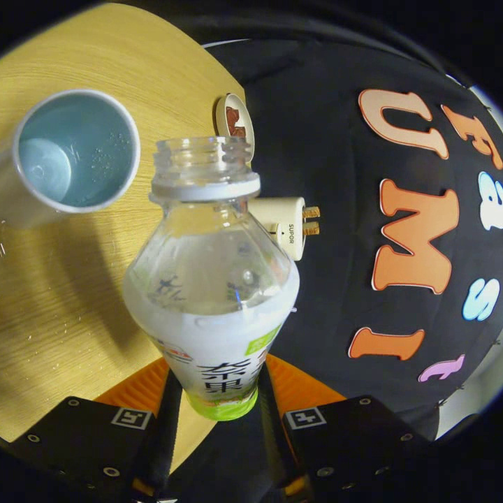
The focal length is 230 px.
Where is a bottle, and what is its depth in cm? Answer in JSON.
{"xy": [210, 283], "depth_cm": 6.7}
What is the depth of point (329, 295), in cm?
64.5
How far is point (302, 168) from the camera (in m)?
0.616
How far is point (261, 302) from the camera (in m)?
0.067
